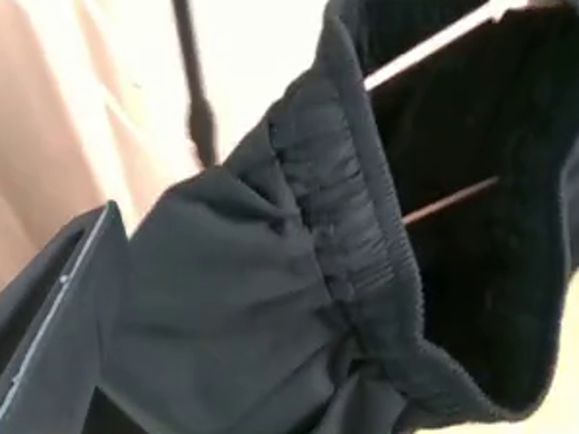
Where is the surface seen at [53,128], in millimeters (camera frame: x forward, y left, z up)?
(850, 312, 116)

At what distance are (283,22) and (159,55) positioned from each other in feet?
1.013

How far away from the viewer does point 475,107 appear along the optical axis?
364 mm

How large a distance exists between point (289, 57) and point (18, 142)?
570 millimetres

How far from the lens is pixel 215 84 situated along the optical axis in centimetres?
107.6

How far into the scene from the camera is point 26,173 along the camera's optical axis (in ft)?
2.776

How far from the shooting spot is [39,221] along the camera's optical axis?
90.9 cm

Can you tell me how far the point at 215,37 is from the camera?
1016 millimetres

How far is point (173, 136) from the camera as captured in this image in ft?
3.459

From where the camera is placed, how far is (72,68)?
2.702ft

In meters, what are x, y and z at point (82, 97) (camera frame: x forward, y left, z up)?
(0.862, 0.277, 0.159)

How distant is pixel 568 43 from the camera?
0.326 meters

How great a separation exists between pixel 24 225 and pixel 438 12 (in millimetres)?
726

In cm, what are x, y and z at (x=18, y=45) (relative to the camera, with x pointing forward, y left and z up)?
(74.2, 31.0, 19.6)

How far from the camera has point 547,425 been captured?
1.343 metres
